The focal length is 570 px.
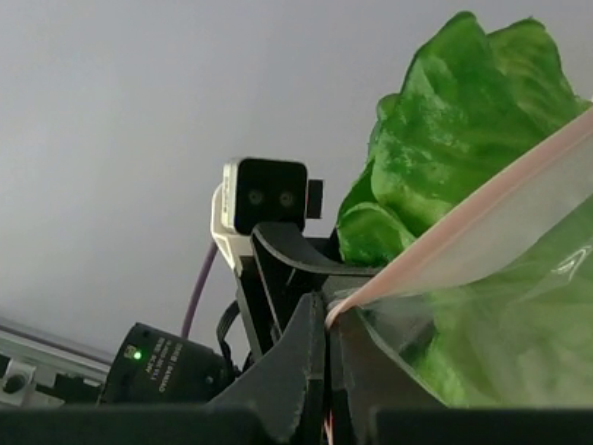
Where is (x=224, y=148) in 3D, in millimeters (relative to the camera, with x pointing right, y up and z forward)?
(-77, 80, 622)

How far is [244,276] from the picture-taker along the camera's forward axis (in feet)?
0.900

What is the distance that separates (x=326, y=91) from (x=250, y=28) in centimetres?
9.5

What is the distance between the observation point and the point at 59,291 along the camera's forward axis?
2.458 feet

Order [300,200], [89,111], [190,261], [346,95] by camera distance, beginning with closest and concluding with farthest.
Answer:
[300,200] → [346,95] → [89,111] → [190,261]

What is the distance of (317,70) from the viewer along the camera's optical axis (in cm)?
56.8

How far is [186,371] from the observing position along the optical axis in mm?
303

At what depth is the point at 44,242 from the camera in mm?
716

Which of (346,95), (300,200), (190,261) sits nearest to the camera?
(300,200)

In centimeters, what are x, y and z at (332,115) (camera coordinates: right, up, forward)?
(3.7, 10.9, 58.8)

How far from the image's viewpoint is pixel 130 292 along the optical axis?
73.5 cm

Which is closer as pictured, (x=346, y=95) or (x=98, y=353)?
(x=346, y=95)

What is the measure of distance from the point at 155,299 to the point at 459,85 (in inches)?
25.21

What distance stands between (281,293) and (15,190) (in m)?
0.544

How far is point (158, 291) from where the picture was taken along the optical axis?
72.7cm

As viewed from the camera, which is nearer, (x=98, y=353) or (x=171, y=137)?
(x=171, y=137)

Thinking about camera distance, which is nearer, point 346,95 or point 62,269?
point 346,95

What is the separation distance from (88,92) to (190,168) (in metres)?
0.129

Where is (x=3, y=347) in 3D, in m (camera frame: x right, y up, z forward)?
(-0.397, -0.171, 0.796)

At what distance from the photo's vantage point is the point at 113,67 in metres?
0.597

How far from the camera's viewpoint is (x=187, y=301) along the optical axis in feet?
2.393

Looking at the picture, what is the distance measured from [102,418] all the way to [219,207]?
28.4 centimetres

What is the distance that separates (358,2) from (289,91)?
0.358 feet
